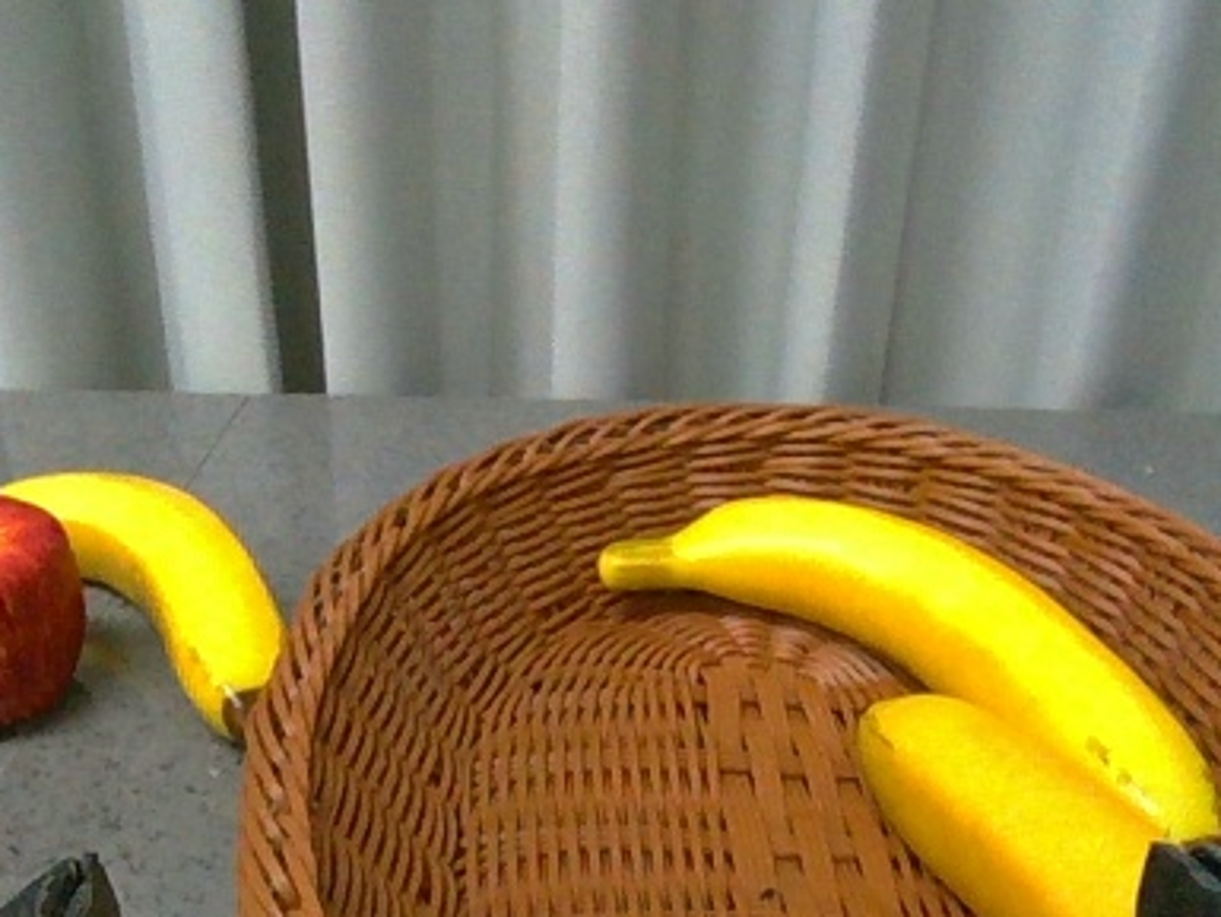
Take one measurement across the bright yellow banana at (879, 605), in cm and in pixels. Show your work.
True size ≈ 15.6 cm
Endpoints: (692, 522), (1194, 744)
Size in pixels = √((1194 - 692)² + (744 - 522)²) = 549 px
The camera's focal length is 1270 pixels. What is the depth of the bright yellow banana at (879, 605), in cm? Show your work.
Distance = focal length · true size / size in pixels = 1270 · 15.6 / 549 = 36.1 cm
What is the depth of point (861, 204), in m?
0.593
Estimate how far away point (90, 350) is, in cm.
66.2
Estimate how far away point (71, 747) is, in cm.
37.8
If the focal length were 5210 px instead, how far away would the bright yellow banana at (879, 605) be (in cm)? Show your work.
Distance = focal length · true size / size in pixels = 5210 · 15.6 / 549 = 148.0 cm
